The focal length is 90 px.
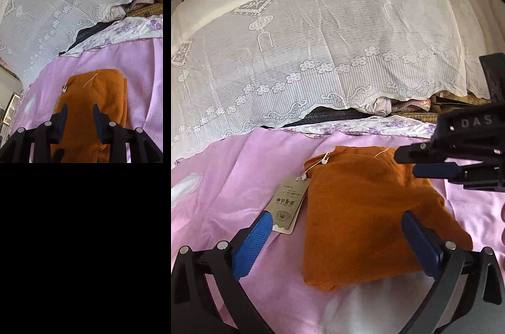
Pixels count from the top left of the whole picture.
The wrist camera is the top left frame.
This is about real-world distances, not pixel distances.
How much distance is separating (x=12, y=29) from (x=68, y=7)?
462mm

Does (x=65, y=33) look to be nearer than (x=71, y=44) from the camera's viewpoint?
Yes

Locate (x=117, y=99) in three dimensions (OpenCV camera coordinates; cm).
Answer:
(5.5, 2.8, 13.2)

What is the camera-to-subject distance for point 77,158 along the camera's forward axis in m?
0.094

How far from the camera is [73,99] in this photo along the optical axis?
0.563 feet

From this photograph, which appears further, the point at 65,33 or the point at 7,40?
the point at 7,40

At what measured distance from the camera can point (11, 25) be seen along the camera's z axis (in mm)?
422

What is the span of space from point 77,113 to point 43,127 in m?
0.085

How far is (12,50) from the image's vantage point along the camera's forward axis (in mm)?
626

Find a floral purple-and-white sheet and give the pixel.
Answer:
[154, 26]

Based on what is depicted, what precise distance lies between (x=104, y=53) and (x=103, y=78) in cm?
11.1

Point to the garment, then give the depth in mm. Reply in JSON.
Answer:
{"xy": [102, 89], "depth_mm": 154}

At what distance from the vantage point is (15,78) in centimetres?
142.9

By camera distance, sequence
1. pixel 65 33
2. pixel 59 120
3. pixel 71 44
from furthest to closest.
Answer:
pixel 71 44 → pixel 65 33 → pixel 59 120

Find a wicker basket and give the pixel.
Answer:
(161,7)

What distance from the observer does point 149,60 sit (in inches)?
5.42

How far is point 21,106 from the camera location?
64.3cm

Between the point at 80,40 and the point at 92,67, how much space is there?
29.8 centimetres

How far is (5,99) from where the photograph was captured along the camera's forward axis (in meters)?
1.252

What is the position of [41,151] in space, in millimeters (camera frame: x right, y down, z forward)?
(-27, 48, 45)
